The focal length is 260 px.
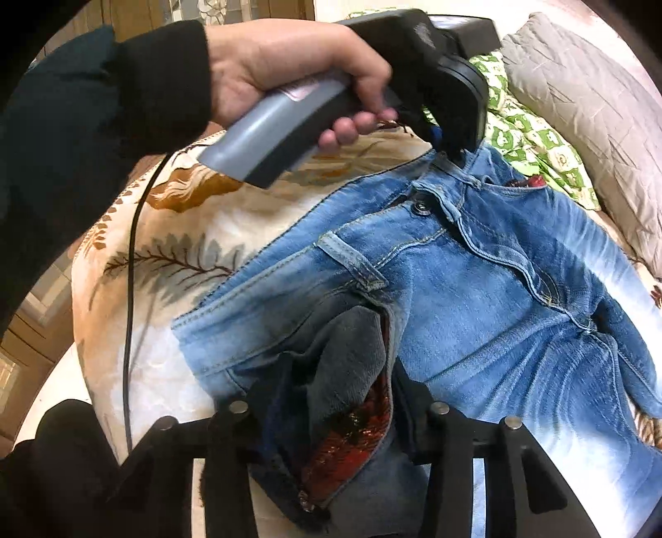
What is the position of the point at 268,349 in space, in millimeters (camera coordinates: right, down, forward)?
(-31, 27, 114)

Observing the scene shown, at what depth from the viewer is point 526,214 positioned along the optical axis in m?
0.171

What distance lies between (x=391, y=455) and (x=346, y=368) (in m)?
0.042

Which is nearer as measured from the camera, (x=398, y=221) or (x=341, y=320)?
(x=341, y=320)

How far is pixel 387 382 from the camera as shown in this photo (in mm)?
94

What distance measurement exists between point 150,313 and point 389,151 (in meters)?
0.289

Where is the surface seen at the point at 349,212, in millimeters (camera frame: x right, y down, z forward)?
(10, -54, 168)

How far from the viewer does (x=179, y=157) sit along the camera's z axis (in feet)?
0.903

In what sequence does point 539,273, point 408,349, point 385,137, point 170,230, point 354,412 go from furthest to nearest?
point 385,137
point 170,230
point 539,273
point 408,349
point 354,412

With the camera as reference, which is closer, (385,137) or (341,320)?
(341,320)

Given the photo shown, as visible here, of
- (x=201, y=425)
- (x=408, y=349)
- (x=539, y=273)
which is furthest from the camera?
(x=539, y=273)

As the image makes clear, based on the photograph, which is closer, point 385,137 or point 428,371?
point 428,371

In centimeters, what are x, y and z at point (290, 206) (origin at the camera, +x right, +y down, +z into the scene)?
(-3.5, -6.7, 19.3)

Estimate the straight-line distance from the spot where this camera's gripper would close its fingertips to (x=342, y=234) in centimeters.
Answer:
7.0

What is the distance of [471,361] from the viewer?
110 millimetres

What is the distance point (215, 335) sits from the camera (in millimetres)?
117

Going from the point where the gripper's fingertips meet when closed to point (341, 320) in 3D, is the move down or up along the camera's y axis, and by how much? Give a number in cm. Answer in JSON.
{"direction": "up", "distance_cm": 2.4}

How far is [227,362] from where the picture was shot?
0.374 ft

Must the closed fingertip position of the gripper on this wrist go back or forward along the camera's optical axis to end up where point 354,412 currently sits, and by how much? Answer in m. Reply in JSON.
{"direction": "back", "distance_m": 0.039}

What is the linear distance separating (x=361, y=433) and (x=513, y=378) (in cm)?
8.6

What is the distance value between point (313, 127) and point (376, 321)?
9.9cm

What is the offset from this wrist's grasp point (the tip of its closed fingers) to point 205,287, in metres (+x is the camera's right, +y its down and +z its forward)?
(-0.085, -0.039, 0.022)

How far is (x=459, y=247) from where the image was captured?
151mm

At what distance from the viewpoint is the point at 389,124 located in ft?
1.017

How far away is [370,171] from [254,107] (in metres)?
0.162

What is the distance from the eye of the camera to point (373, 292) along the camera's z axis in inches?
4.71

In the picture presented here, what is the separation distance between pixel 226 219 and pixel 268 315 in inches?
4.40
